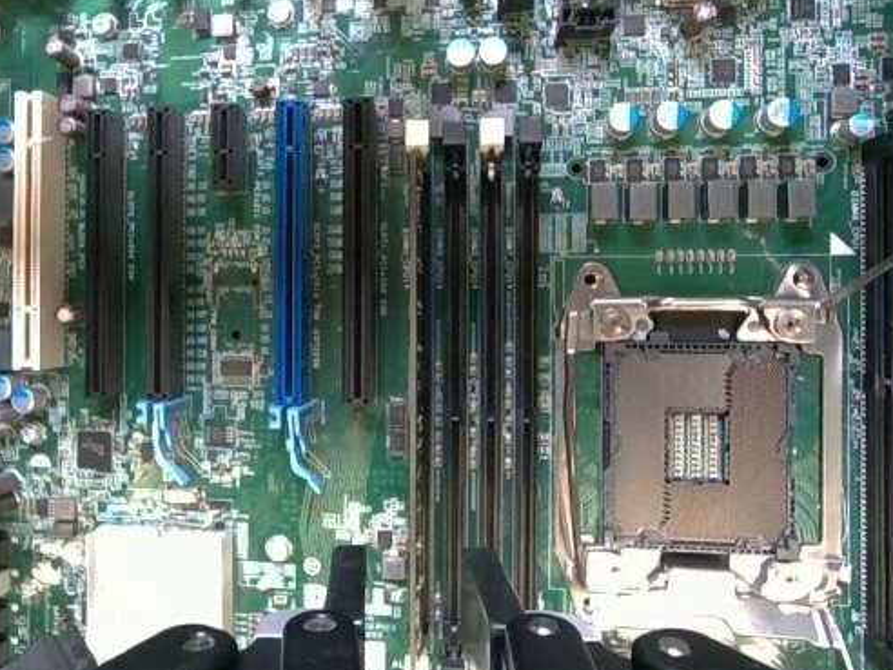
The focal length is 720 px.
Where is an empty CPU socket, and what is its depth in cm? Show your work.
Location: (696, 434)
Edges: (700, 344), (700, 551)
Size in the image = 551 - 344 = 207 px
Physical size ≈ 5.8 cm
Depth = focal length · physical size / size in the image = 720 · 5.8 / 207 = 20.2 cm
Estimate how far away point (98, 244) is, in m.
0.22
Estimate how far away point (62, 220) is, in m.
0.23
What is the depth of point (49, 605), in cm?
23.2
